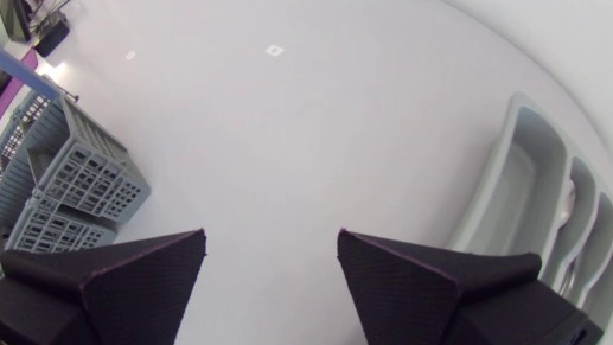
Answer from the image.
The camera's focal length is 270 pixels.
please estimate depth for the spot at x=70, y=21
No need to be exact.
43 centimeters
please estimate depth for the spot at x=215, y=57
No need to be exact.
30 centimeters
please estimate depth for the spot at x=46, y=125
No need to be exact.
15 centimeters
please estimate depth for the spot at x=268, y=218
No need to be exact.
22 centimeters
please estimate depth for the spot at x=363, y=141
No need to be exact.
25 centimeters
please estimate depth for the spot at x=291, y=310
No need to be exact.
20 centimeters
